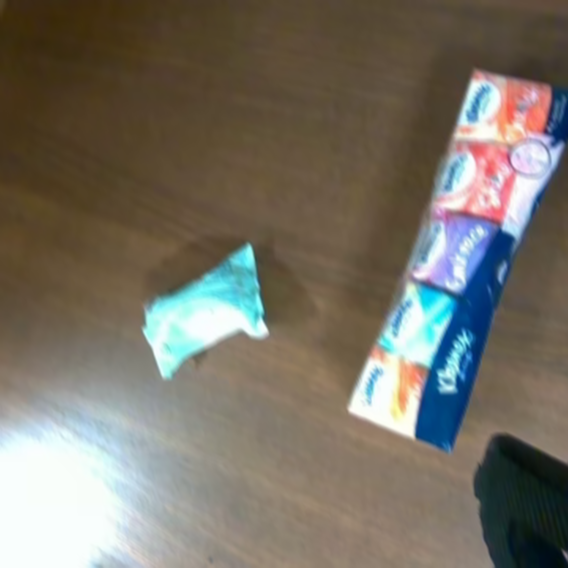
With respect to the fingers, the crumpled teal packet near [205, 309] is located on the left.
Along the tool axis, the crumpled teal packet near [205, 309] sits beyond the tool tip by 30.5 centimeters.
